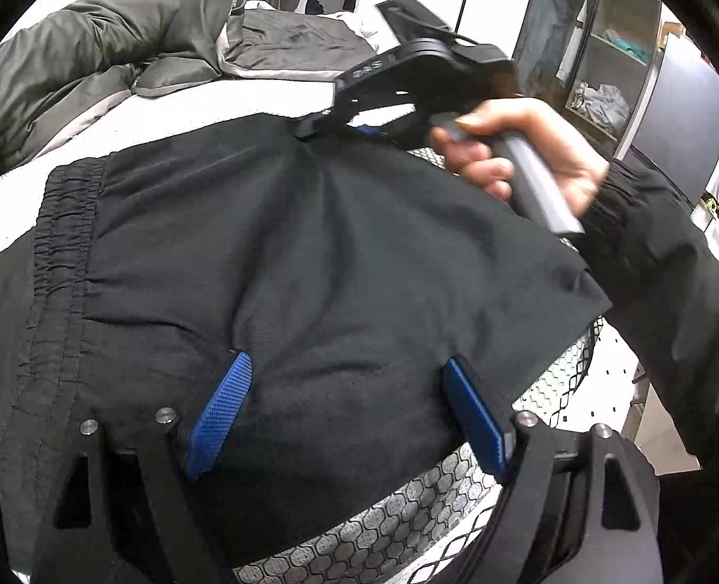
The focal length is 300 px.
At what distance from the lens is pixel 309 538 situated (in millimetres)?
86

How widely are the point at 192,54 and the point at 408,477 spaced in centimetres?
89.8

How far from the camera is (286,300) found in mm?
149

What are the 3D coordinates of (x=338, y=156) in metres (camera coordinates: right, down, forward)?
(-0.015, -0.104, 0.211)

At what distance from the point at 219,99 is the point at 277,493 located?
0.685 m

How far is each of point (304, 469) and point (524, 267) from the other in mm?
158

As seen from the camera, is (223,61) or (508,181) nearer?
(508,181)

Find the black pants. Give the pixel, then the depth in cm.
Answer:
[279,265], 16.3 cm

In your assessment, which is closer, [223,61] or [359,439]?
[359,439]

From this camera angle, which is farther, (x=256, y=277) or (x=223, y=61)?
(x=223, y=61)

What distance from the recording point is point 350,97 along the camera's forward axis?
0.179 metres

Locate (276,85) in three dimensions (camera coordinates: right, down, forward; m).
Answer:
(-0.198, -0.505, 0.571)

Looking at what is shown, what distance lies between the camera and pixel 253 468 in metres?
0.096

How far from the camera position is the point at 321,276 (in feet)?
0.523

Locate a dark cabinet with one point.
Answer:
(609, 64)

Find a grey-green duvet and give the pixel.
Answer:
(92, 59)

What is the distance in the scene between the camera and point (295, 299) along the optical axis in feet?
0.494

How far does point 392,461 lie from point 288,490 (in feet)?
0.141

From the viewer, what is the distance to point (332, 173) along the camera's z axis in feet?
0.667

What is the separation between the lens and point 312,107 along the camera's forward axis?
0.506 meters
